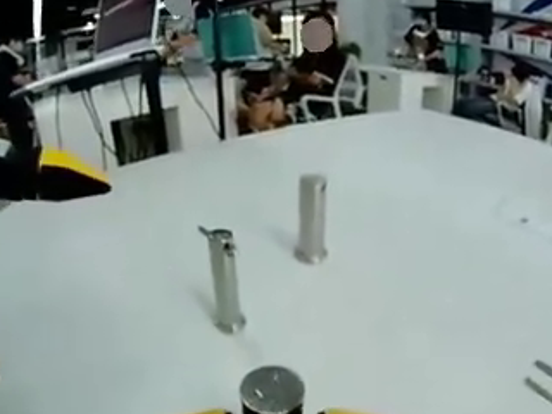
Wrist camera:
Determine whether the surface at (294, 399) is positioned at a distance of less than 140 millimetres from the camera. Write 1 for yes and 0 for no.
1
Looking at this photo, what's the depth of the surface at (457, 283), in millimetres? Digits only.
246
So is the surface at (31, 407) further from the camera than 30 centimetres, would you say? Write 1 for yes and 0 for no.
0
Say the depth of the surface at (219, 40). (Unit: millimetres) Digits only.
1719
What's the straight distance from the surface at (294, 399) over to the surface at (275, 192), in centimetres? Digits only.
31.9
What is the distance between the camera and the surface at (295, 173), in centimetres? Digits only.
46.4
